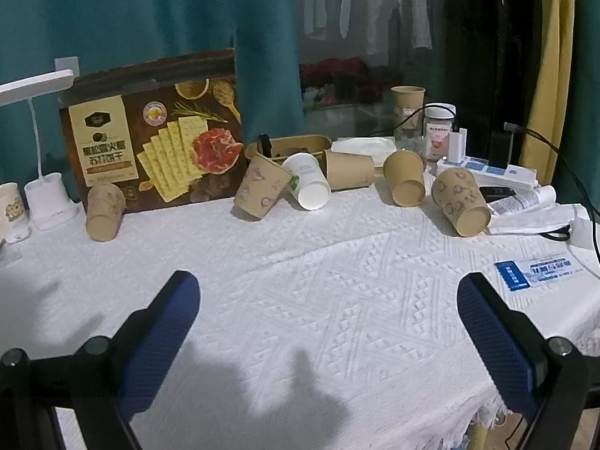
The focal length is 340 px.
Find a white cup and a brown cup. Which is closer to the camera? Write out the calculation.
White cup: pixel (313, 190), depth ≈ 53.7 cm
Brown cup: pixel (455, 190), depth ≈ 45.2 cm
Compare the depths: 45.2 < 53.7
Answer: brown cup
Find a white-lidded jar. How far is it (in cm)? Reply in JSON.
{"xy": [439, 113], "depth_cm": 66.0}
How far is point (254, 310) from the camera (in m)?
0.349
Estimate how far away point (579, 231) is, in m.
0.383
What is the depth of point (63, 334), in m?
0.281
